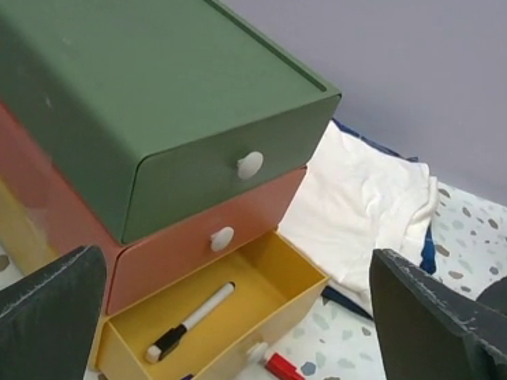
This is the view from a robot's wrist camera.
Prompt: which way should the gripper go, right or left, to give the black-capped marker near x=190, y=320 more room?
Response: right

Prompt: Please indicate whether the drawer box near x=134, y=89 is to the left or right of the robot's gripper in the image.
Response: left

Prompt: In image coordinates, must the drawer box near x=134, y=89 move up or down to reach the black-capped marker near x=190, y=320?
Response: down

